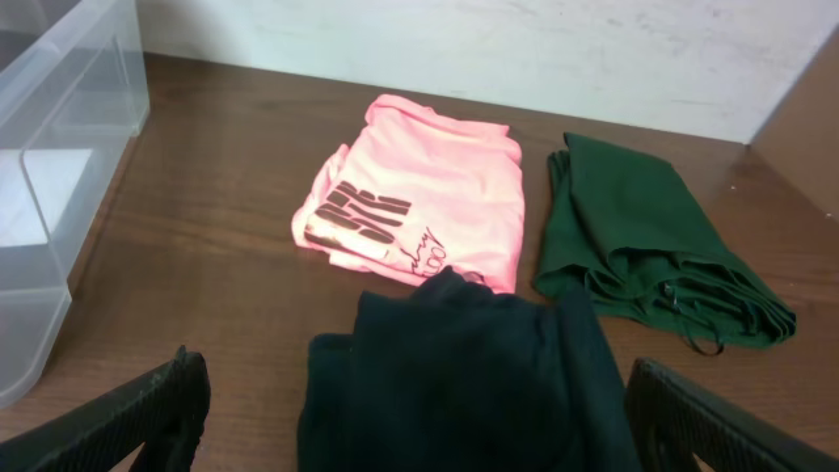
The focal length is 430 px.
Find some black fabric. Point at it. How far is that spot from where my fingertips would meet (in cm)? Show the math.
Where the fingertips would meet: pixel (414, 390), depth ≈ 9.5 cm
Black fabric: pixel (467, 384), depth ≈ 24.2 cm
Forward = object depth - fingertip depth = 24.2 - 9.5 = 14.7 cm
Right of the fingertips ≈ 3.0 cm
Down from the fingertips ≈ 5.1 cm
Straight-line distance = √(forward² + right² + down²) = √(14.7² + 3.0² + 5.1²) = 15.8 cm
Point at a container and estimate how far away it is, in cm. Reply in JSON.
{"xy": [74, 92], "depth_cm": 26.0}
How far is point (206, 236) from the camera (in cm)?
32.5
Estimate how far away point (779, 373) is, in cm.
31.1
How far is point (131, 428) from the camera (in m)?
0.071
